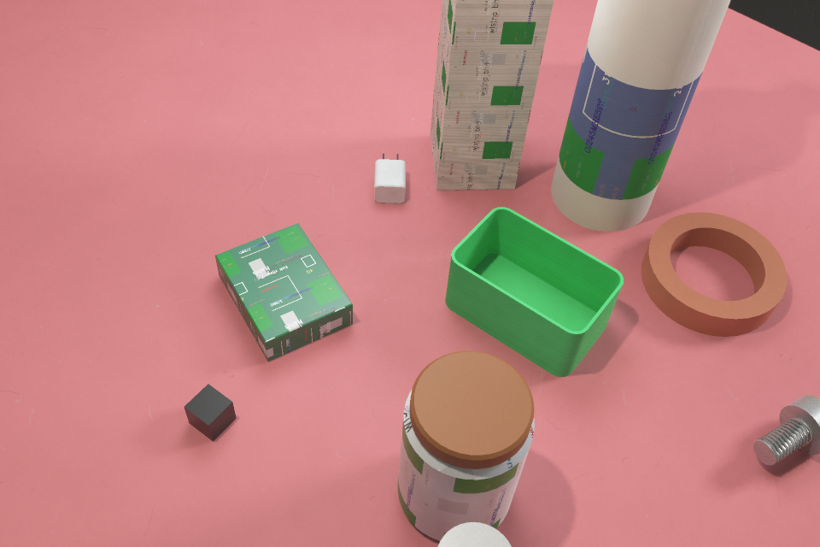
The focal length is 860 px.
**Question:** I'm trying to figure out if the block at pixel (210, 412) or the bin at pixel (535, 282) is closer to the camera. Which?
**Answer:** block

**Question:** I'm trying to figure out if the spot at (257, 153) or the bolt at pixel (792, 432) is closer to the camera. Which?
**Answer:** bolt at pixel (792, 432)

**Question:** I'm trying to figure out if the spot at (693, 112) or the spot at (623, 204) is closer to the camera. Which?
**Answer:** spot at (623, 204)

**Question:** I'm trying to figure out if the spot at (556, 116) or the spot at (637, 197) is closer to the camera. Which?
**Answer:** spot at (637, 197)

**Question:** I'm trying to figure out if the spot at (489, 361) or the spot at (454, 35) is closer to the camera. Which?
**Answer:** spot at (489, 361)

**Question:** In the actual world, the bin at pixel (535, 282) is how far from the spot at (693, 112)? Answer in inches. Leave out the unit.
**Answer:** 11.1

